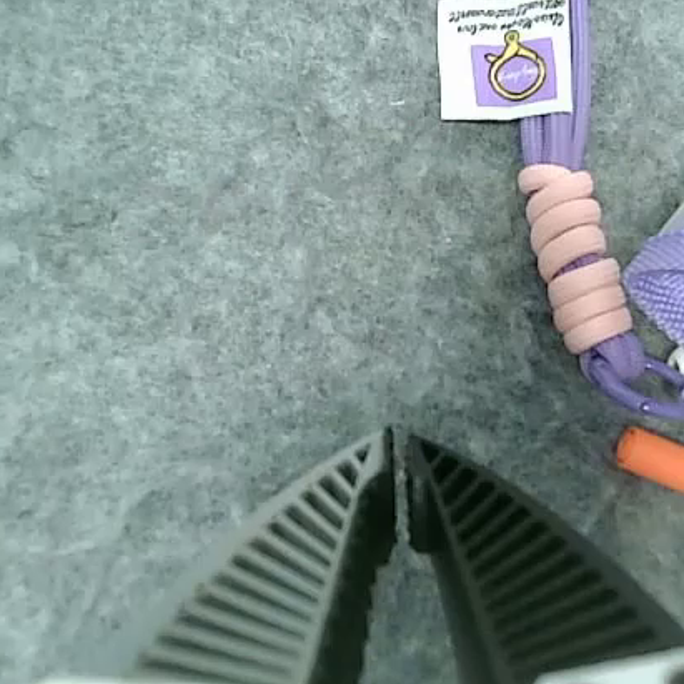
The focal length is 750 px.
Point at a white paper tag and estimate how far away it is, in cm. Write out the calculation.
Pixel: (503, 47)
Edge pixels: (440, 57), (569, 52)
Size in pixels = √((569 − 440)² + (57 − 52)²) = 129 px
Physical size ≈ 3.0 cm
Depth = focal length × physical size ÷ size in pixels = 750 × 3.0 ÷ 129 = 17.4 cm
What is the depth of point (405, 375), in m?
0.156
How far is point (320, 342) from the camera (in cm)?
15.4
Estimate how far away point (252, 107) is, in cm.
16.2
